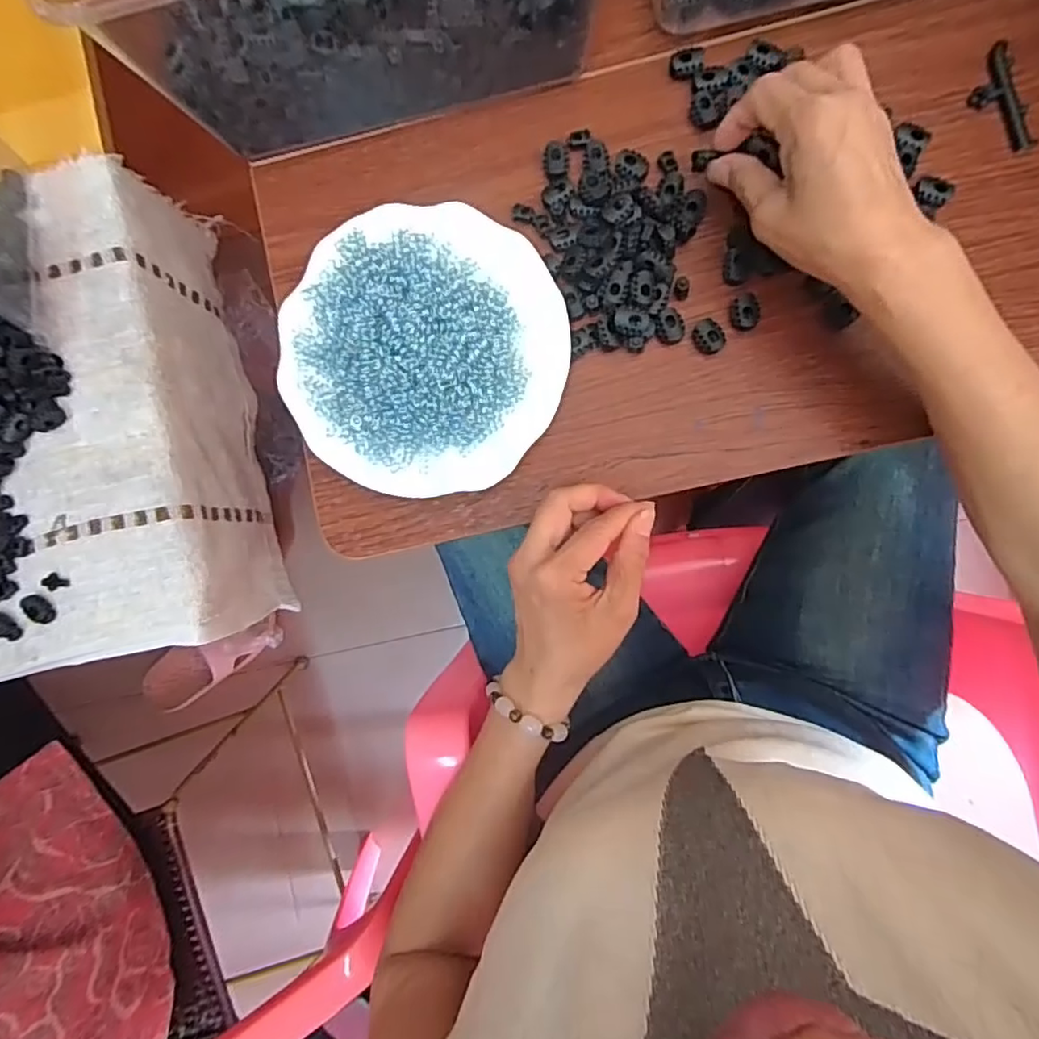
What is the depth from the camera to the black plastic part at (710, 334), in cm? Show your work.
Opposite edges: (708, 318), (708, 355)
True span across the view ≈ 2.5 cm
Span in pixels = 355 - 318 = 37 px
Focal length ≈ 600 px
Depth = focal length * true span / span in pixels = 600 * 2.5 / 37 = 40.5 cm
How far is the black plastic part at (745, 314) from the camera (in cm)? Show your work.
Opposite edges: (745, 292), (745, 331)
True span across the view ≈ 2.6 cm
Span in pixels = 331 - 292 = 39 px
Depth = focal length * true span / span in pixels = 600 * 2.6 / 39 = 40.0 cm
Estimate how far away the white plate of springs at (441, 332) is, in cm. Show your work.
Opposite edges: (420, 204), (420, 499)
True span across the view ≈ 19.4 cm
Span in pixels = 499 - 204 = 295 px
Depth = focal length * true span / span in pixels = 600 * 19.4 / 295 = 39.5 cm
